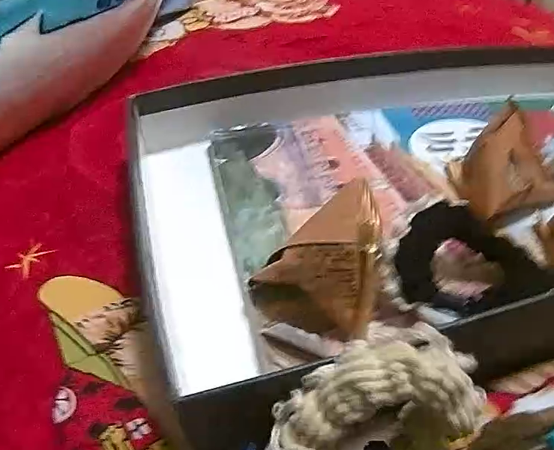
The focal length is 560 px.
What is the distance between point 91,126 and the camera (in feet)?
1.238

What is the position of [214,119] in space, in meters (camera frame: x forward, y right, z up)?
(0.332, -0.038, 0.064)

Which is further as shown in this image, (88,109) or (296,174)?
(88,109)

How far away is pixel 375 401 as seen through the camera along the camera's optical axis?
0.449 ft

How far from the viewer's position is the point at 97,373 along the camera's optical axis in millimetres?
203

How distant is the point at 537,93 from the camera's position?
367 millimetres

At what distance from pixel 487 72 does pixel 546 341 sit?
0.786 feet

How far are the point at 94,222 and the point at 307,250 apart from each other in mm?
136

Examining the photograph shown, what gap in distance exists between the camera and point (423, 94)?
35.6 centimetres

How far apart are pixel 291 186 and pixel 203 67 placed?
20.5cm

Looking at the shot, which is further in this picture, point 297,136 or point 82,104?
point 82,104

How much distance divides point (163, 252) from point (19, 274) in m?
0.075

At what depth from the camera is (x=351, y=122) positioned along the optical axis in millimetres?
336

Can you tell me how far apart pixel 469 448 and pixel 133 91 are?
0.363 meters

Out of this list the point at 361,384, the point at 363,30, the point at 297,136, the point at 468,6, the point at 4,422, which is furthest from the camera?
the point at 468,6

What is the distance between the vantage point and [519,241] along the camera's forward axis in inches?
9.70

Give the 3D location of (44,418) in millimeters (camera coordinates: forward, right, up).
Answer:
(185, -87, -68)

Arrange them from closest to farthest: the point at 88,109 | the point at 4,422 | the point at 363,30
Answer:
the point at 4,422, the point at 88,109, the point at 363,30

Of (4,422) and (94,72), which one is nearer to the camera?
(4,422)

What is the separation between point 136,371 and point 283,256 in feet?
0.235

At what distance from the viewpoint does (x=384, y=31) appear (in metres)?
0.489

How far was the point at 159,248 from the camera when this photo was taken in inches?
10.15

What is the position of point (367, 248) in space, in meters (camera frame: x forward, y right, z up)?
(0.194, 0.032, -0.008)
